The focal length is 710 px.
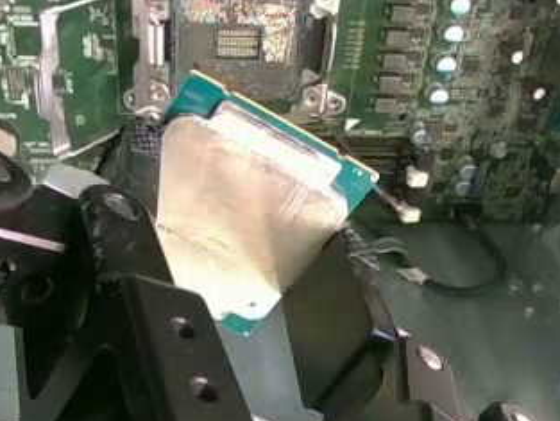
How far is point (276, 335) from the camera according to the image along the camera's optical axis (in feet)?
0.977

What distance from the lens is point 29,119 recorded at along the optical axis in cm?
32.7

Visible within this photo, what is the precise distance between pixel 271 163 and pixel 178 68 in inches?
7.37

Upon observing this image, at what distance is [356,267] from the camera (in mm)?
142

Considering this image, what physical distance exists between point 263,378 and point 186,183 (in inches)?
5.85

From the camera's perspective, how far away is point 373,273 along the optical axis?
0.144 m

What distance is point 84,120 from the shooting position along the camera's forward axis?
0.330m

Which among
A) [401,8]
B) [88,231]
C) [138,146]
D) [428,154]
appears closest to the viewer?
[88,231]

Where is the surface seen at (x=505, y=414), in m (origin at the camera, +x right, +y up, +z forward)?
(0.035, -0.032, 0.114)

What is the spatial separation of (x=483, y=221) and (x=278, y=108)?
12.5 centimetres

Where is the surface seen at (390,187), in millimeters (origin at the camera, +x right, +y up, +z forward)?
(53, 11, 360)

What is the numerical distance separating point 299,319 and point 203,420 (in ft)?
0.256

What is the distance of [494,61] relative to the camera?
0.334m

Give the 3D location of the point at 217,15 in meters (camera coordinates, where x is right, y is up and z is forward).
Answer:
(-0.027, 0.083, 0.307)

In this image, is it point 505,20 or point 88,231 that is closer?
point 88,231

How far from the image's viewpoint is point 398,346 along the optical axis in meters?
0.122

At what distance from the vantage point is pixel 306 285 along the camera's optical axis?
0.153 meters

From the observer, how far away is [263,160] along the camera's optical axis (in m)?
0.142

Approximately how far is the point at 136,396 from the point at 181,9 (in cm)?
25.3

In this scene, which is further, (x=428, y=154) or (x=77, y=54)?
(x=428, y=154)

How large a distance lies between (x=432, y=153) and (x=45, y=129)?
0.182 m

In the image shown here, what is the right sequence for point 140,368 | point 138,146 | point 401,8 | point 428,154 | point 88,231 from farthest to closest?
point 428,154, point 401,8, point 138,146, point 88,231, point 140,368

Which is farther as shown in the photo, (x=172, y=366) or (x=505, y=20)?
(x=505, y=20)
